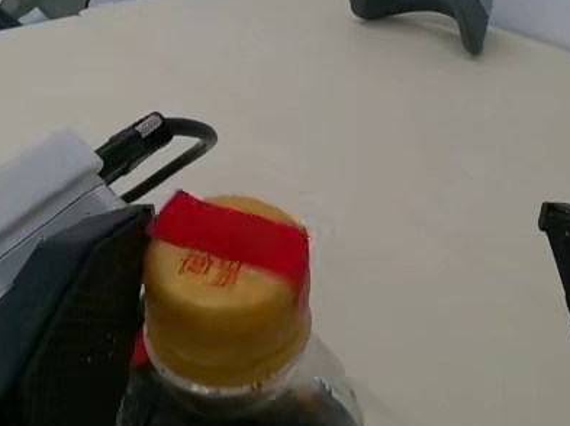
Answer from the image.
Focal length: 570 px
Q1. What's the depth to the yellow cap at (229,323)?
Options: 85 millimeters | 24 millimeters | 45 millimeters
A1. 85 millimeters

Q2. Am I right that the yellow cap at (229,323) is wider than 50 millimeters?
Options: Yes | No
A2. No

